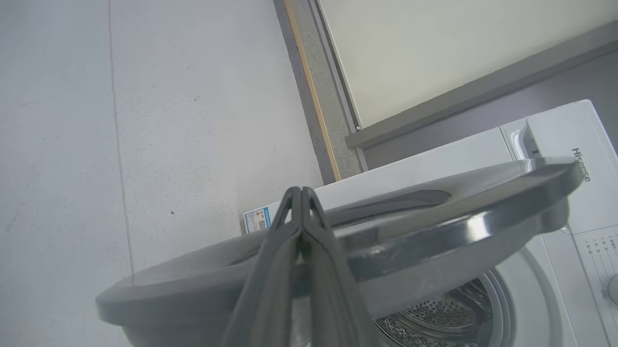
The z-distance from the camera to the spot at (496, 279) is 39.4 centimetres.
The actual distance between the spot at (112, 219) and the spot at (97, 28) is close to 54.3 centimetres.
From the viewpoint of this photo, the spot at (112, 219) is 51.2 centimetres away.
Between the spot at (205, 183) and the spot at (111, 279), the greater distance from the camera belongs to the spot at (205, 183).
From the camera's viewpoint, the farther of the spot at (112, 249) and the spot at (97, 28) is the spot at (97, 28).
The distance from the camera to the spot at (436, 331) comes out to 45.9 centimetres.
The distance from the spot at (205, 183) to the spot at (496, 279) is 75.8 centimetres.
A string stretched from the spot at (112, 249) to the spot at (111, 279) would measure 6.1 centimetres.
